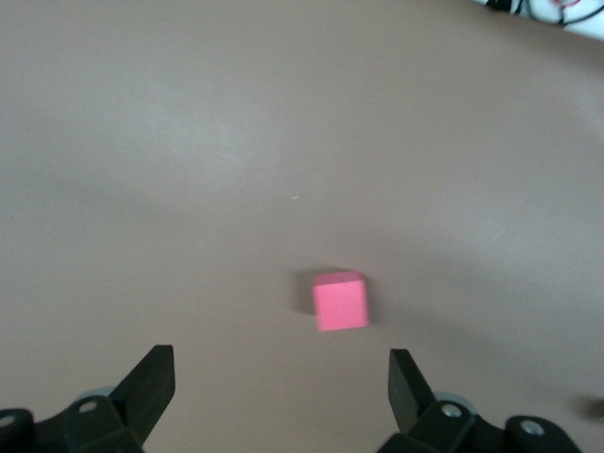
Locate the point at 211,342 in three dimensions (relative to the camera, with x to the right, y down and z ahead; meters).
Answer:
(-0.136, 0.163, 0.532)

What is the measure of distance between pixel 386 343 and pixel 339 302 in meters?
0.12

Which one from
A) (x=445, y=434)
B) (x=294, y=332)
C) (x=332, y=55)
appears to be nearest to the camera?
(x=445, y=434)

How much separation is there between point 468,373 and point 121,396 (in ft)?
1.69

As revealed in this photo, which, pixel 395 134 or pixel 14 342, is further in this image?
pixel 14 342

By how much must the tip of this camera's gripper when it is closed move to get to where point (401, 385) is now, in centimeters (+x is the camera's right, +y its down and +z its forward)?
(4.5, -0.7, -3.4)

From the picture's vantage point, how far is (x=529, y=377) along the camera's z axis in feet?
1.67

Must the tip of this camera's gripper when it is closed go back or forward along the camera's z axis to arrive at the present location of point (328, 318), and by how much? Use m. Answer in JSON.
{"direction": "forward", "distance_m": 0.294}

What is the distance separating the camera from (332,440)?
1.758ft

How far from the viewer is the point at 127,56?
19.59 inches

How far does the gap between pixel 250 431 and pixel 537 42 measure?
2.178ft

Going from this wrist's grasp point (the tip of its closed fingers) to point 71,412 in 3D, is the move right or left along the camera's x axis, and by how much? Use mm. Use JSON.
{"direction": "left", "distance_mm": 55}

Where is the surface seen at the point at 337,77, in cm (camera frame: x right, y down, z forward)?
(4.3, -20.3, 48.5)

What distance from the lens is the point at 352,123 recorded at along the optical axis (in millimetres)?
489

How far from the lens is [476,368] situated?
513 mm

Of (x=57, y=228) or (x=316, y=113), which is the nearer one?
(x=316, y=113)

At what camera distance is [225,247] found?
0.52m

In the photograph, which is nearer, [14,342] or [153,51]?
[153,51]

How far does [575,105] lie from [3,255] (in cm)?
82.3

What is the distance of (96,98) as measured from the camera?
506 millimetres

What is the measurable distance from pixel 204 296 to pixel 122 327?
5.30 inches

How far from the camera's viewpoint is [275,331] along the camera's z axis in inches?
20.65

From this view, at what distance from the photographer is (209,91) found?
49.6 cm

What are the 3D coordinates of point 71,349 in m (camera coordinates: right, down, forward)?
(-0.352, 0.179, 0.546)

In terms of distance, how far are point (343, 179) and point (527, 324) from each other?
324 mm

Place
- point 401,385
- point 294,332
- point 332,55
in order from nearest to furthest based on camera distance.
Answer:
point 401,385, point 332,55, point 294,332

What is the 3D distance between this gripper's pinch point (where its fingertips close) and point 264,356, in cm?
38.7
